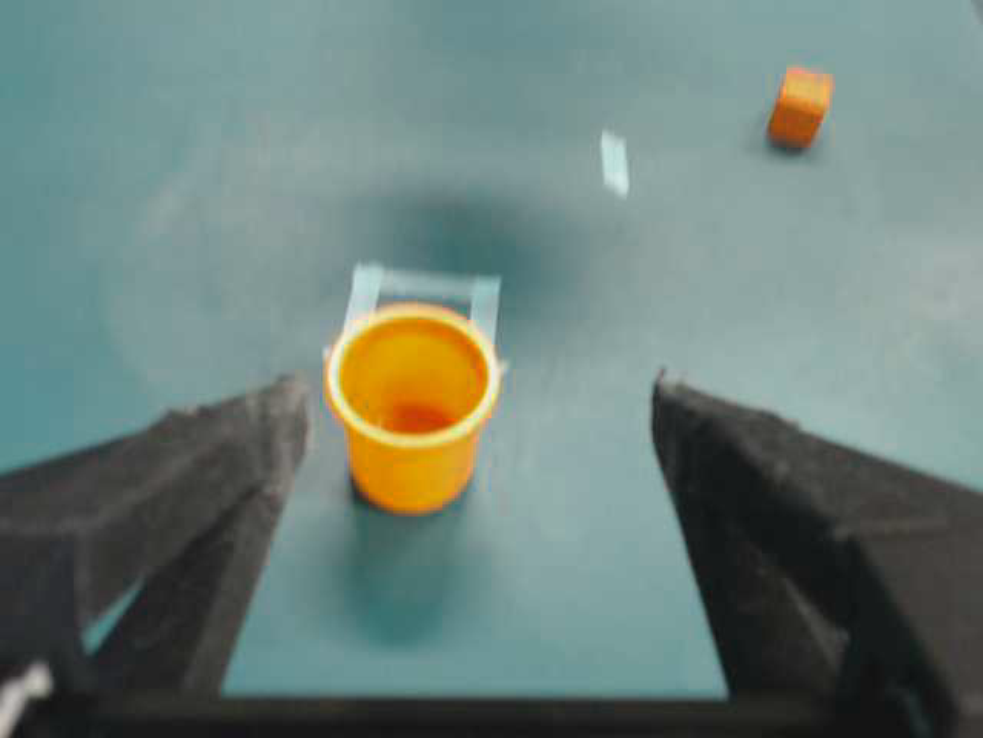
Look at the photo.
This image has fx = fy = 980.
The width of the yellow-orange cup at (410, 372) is 2 inches.
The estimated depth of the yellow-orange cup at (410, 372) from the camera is 14 inches.
